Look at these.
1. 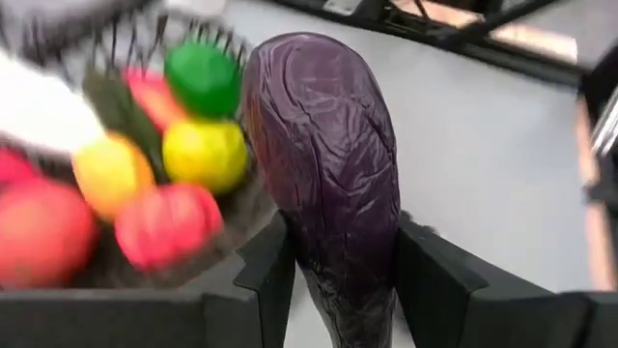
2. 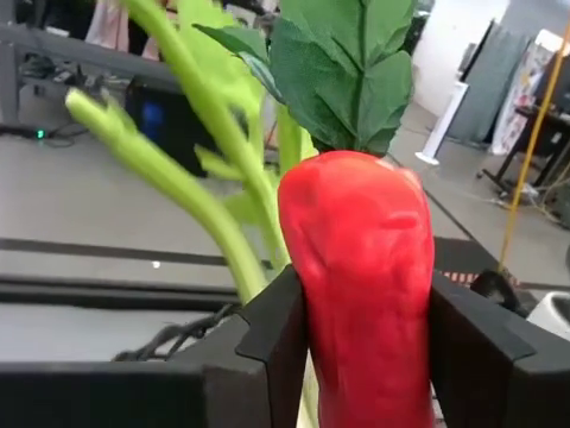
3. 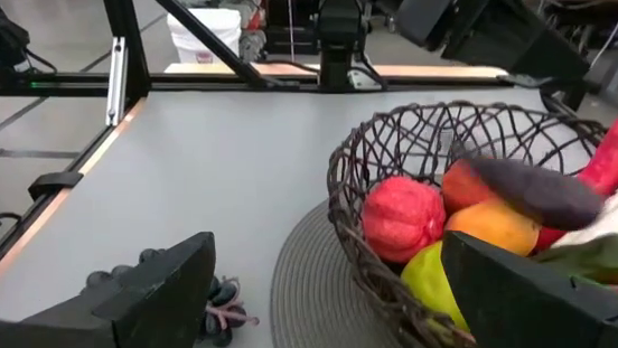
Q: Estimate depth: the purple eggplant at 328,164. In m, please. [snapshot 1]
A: 0.079
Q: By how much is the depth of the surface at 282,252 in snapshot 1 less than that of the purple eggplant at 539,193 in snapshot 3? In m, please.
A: 0.202
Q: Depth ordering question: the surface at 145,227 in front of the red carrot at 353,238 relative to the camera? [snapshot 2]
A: no
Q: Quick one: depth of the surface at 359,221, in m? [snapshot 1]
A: 0.084
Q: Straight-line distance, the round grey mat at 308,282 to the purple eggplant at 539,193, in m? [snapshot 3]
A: 0.200
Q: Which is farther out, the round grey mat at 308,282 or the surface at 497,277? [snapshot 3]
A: round grey mat at 308,282
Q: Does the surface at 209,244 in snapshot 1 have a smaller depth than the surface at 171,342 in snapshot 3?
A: no
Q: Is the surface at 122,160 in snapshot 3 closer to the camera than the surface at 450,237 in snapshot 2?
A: yes
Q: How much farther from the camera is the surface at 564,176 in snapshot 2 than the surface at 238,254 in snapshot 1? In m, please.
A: 4.148
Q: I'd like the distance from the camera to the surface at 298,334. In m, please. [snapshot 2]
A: 0.086
